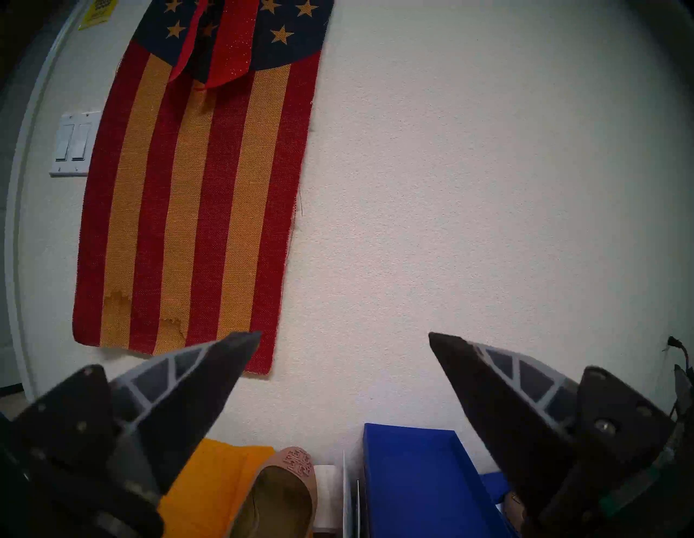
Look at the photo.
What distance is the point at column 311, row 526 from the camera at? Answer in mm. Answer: 250 mm
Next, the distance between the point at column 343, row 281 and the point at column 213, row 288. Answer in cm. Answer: 20.4 cm
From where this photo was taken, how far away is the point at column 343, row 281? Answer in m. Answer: 0.421 m
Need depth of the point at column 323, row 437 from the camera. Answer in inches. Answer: 17.8 in
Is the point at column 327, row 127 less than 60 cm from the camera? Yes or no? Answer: yes
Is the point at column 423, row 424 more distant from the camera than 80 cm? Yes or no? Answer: no
